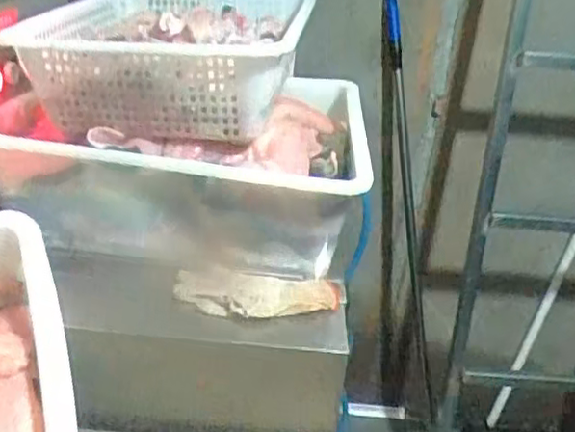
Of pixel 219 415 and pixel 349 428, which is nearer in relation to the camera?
pixel 219 415

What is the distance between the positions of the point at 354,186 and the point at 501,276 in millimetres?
1228

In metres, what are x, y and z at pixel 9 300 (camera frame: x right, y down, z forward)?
(-0.282, 0.085, 0.666)

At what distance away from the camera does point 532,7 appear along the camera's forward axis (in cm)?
129.9

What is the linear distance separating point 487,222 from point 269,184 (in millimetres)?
967

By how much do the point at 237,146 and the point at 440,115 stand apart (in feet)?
3.900

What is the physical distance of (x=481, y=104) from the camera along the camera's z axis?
6.294ft

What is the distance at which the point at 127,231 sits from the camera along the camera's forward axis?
2.733 ft

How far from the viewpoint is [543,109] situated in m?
1.613

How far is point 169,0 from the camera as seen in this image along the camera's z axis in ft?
3.623

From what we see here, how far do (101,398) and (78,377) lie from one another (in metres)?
0.044

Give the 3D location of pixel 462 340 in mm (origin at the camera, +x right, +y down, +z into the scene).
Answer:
(520, 370, 1964)

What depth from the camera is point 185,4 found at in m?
1.104

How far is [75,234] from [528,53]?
1031 millimetres

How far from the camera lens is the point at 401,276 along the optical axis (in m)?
2.067

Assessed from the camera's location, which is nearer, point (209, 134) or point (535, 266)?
point (209, 134)

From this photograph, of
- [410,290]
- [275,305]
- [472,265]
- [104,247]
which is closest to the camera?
[275,305]

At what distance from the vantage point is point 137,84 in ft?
2.512

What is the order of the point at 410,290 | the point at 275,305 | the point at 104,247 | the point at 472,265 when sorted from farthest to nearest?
the point at 410,290 → the point at 472,265 → the point at 104,247 → the point at 275,305

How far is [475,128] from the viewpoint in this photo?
1996 mm

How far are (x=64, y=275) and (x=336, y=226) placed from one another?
1.095 feet

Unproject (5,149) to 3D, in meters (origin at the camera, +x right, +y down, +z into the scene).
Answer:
(-0.338, -0.079, 0.785)

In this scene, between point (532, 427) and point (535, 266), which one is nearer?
point (535, 266)
